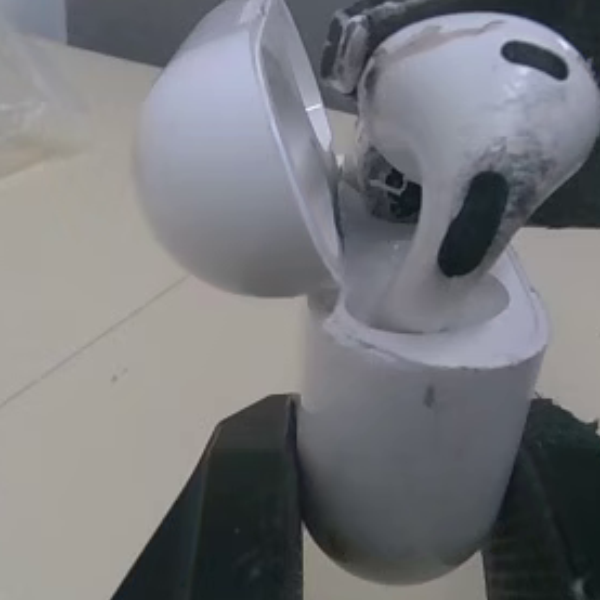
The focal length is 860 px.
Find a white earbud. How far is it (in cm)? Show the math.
Position in the image: (479, 105)
Edges: (479, 13), (484, 273)
Span in the image = √((484 - 479)² + (273 - 13)²) = 260 px
Physical span ≈ 2.0 cm
Depth = focal length · physical span / span in the image = 860 · 2.0 / 260 = 6.6 cm
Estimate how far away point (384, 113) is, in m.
0.065
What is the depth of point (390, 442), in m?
0.070
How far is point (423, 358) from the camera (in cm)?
6.6
